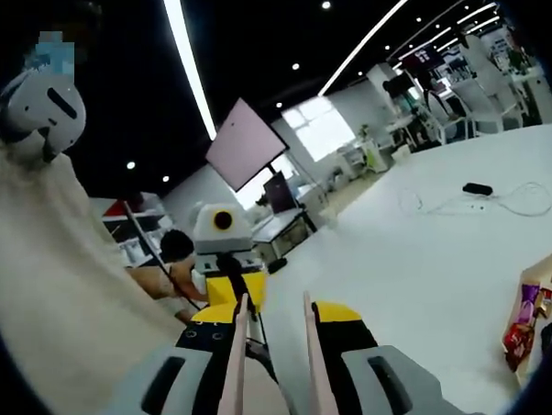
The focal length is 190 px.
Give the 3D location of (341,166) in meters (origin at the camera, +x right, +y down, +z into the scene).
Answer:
(1.670, -1.049, 4.694)

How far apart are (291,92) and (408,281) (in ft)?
16.22

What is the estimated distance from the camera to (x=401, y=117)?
3257 millimetres

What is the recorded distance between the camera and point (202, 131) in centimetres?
375.1

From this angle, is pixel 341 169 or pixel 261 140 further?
pixel 341 169

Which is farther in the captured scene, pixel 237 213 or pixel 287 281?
pixel 287 281

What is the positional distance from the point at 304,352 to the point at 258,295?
0.30 m

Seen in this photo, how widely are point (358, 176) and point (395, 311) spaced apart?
4.75 m

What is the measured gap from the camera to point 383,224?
0.58 metres

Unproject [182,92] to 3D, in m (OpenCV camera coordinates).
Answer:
(-1.432, -1.771, 2.337)

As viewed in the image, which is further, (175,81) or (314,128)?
(314,128)

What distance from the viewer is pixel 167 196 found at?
4.57 metres

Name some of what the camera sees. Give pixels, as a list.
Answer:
- white cable (513, 208)

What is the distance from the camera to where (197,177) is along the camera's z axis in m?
4.59

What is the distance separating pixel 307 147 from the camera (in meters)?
5.03

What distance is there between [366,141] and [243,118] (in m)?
3.59

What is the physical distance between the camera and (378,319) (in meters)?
0.28

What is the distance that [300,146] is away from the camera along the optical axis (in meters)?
5.03
